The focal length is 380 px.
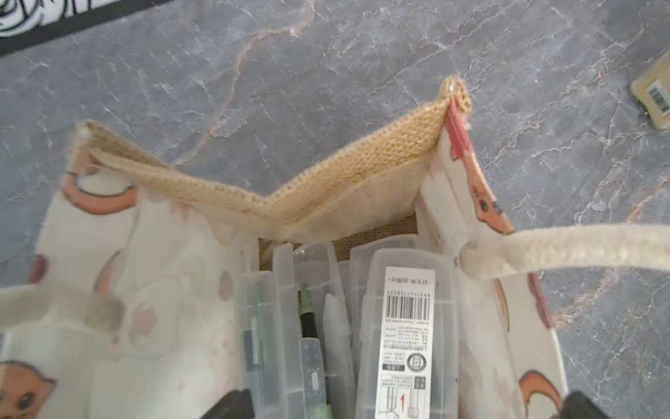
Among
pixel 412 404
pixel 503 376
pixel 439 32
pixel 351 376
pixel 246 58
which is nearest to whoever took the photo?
pixel 503 376

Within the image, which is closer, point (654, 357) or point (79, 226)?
point (79, 226)

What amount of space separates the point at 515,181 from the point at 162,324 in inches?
8.69

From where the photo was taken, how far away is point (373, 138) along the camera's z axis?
11.8 centimetres

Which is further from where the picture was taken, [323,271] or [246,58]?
[246,58]

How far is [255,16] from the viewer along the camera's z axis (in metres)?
0.311

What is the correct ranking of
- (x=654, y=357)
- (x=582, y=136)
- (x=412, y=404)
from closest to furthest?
1. (x=412, y=404)
2. (x=654, y=357)
3. (x=582, y=136)

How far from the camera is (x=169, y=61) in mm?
314

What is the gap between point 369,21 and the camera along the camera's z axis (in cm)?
29.4

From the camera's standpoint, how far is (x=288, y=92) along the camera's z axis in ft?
0.961

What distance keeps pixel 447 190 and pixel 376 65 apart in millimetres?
172

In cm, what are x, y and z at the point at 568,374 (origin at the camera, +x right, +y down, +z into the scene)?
(14.9, 9.9, 22.1)

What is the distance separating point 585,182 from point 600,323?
0.091 metres

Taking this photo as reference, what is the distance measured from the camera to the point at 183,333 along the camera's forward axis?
0.600ft

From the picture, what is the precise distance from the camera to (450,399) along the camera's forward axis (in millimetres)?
168

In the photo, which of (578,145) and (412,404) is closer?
(412,404)

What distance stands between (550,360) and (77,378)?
14.4 centimetres

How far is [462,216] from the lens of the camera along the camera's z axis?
136 mm

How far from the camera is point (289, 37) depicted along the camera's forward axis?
30.3 centimetres

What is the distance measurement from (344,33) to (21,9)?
0.871ft

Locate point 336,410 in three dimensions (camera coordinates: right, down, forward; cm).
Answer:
(0.3, 9.1, 19.1)

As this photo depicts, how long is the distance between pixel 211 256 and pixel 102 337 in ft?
0.201

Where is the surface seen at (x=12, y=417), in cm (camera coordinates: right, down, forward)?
(-8.5, 5.2, 12.4)
